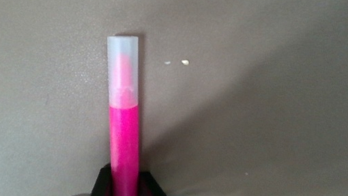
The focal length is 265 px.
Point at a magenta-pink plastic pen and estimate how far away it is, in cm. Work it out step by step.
Position in the image: (123, 149)
Endpoints: (110, 144), (139, 143)
Size in the image = sqrt((139 - 110)^2 + (144 - 143)^2) = 29 px
Real size ≈ 1.6 cm
Depth = focal length * real size / size in the image = 265 * 1.6 / 29 = 14.6 cm
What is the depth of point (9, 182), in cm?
17.1
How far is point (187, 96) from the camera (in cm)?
13.9
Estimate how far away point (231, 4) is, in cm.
12.6
